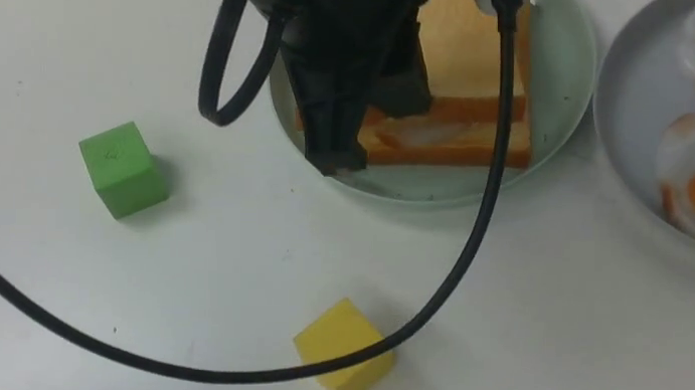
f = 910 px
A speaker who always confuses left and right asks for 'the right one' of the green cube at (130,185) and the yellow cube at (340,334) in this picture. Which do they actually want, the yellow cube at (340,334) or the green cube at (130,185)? The green cube.
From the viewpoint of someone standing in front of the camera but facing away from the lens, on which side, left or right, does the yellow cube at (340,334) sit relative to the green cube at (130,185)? Right.
